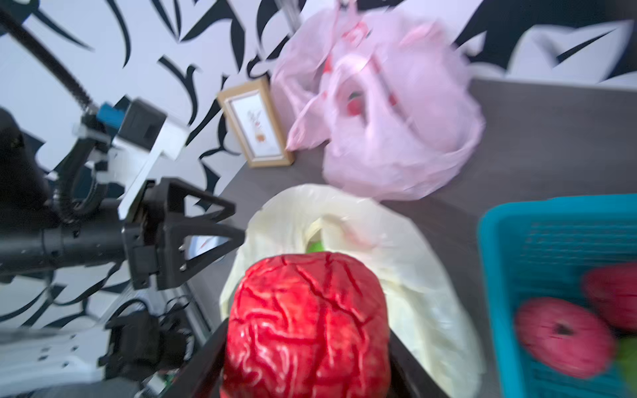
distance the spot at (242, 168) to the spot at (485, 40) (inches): 24.9
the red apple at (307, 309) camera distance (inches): 2.7
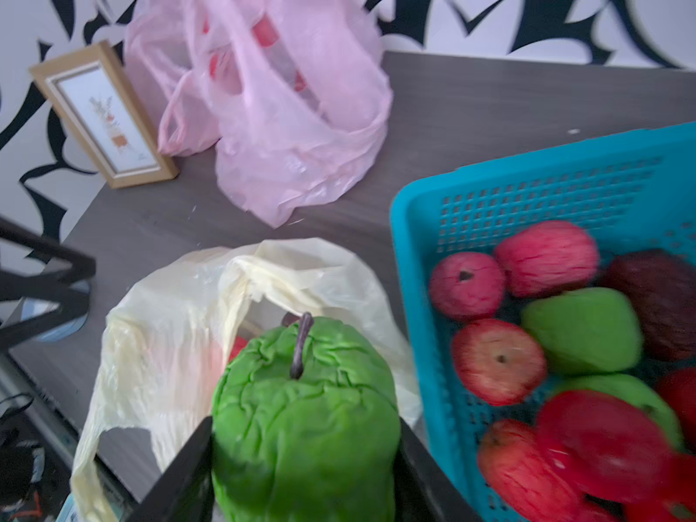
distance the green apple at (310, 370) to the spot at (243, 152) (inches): 13.0
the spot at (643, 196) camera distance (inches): 10.8
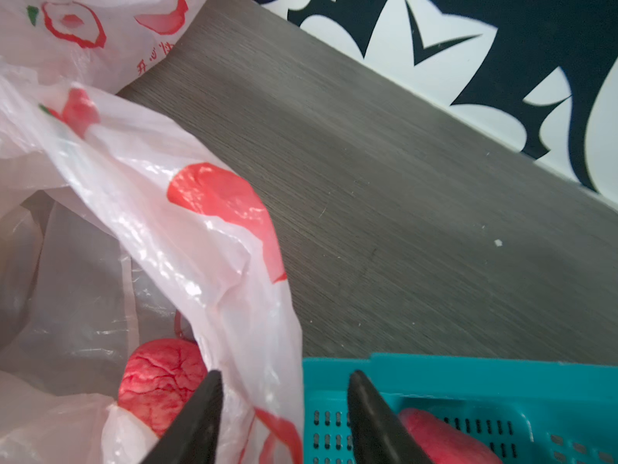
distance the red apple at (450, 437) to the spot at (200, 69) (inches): 16.0
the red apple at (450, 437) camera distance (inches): 6.9
